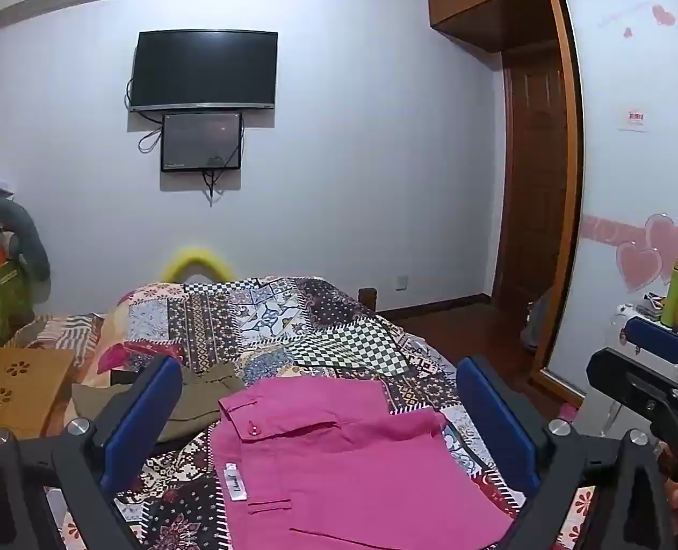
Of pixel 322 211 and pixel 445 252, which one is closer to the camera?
pixel 322 211

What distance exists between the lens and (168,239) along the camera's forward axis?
1.504 metres

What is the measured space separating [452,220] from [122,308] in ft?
6.797

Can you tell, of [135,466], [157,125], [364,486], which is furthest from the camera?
[157,125]

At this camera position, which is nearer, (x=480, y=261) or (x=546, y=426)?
(x=546, y=426)

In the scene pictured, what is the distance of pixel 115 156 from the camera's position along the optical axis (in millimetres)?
1273

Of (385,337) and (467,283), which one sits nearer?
(385,337)

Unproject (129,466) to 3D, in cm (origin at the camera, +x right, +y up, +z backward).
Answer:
(-5.7, -5.5, -6.7)

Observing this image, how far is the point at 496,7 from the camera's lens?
1.274 m

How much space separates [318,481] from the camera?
0.328 m

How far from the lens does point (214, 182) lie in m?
1.525

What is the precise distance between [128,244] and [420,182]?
1.757 metres

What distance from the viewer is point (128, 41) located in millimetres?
1099

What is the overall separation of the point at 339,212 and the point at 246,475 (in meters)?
1.639

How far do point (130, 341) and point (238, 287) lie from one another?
387 millimetres

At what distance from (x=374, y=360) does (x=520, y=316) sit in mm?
1941

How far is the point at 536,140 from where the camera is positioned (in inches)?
73.95

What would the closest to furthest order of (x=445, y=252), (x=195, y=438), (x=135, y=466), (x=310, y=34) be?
(x=135, y=466)
(x=195, y=438)
(x=310, y=34)
(x=445, y=252)

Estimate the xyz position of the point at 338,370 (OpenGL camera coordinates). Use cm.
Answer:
(0.1, -19.0, -63.8)

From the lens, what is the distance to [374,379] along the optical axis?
0.646m

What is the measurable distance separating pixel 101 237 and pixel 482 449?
1.749 metres

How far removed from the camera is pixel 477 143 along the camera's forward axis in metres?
2.142

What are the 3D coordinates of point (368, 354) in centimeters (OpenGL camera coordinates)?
(6.9, -18.7, -75.7)
